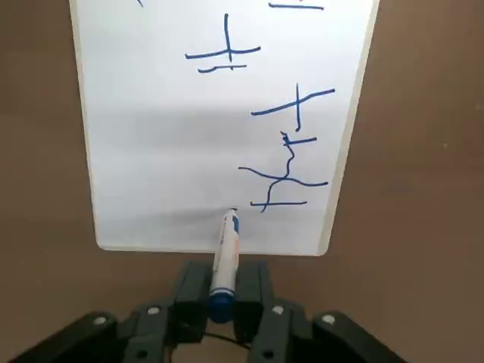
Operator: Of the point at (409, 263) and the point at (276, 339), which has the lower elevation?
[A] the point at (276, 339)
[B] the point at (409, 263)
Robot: B
